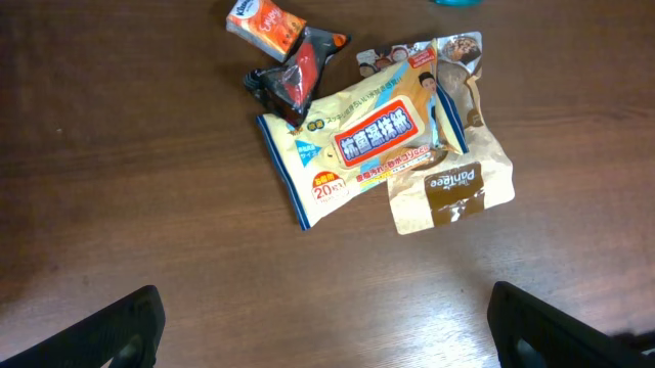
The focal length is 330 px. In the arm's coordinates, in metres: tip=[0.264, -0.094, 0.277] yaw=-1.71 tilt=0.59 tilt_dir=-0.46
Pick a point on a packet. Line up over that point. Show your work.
Packet: pixel (269, 27)
Going straight down, the gripper lands at: (275, 238)
Offset right in the image ≈ -0.013 m
Offset up in the image ≈ 0.229 m
Image right, in the arm's axes = (cos(yaw), sin(yaw)) = (cos(-1.71), sin(-1.71)) = (-0.139, -0.990)
Image up, in the arm's axes = (-sin(yaw), cos(yaw)) = (0.990, -0.139)
Move = offset right × image right + offset up × image up = -0.013 × (-0.139, -0.990) + 0.229 × (0.990, -0.139) = (0.229, -0.019) m
Goal = tip + move = (0.264, -0.094) + (0.229, -0.019) = (0.493, -0.113) m
Length of the move = √(0.229² + (-0.019)²) = 0.230 m
Lined up before moving (within 0.02 m)? 0.230 ≥ 0.02, so no
